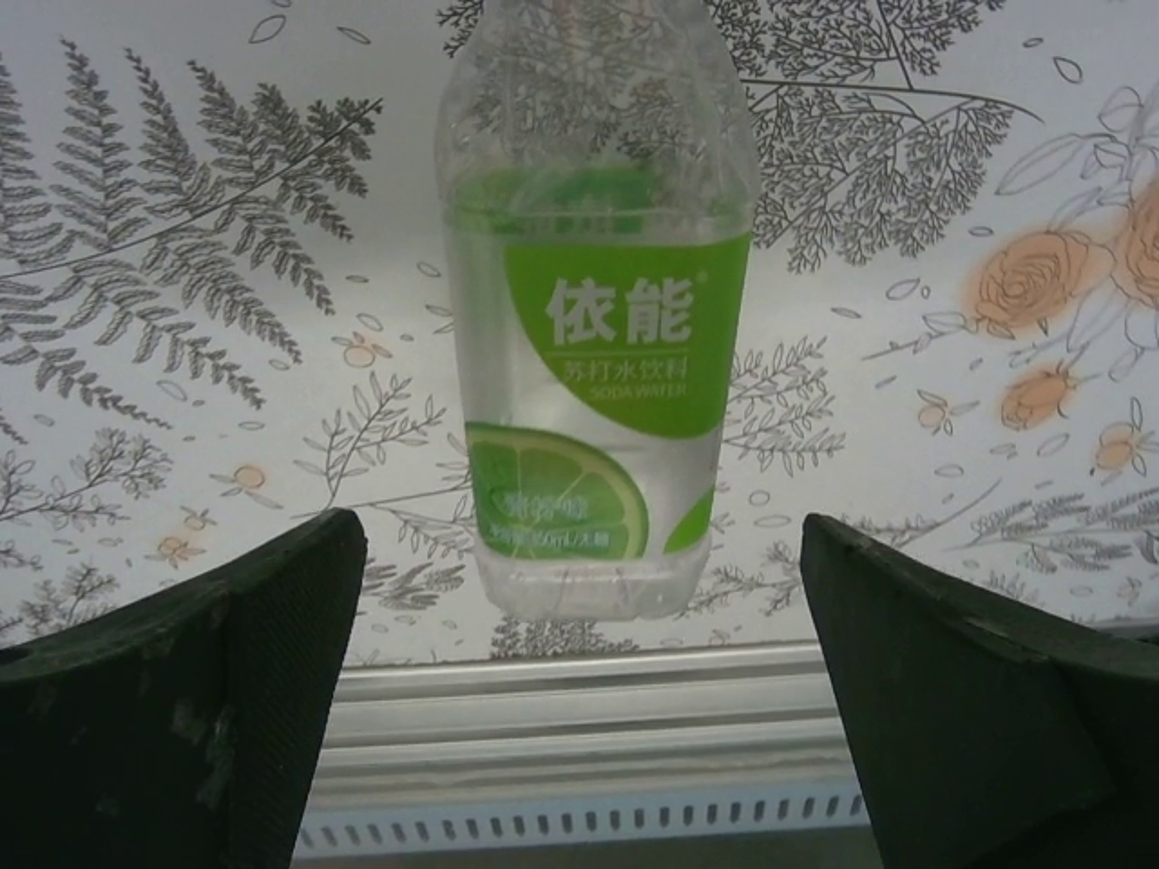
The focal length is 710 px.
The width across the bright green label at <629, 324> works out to 4 cm.
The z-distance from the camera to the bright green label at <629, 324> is 13 cm.
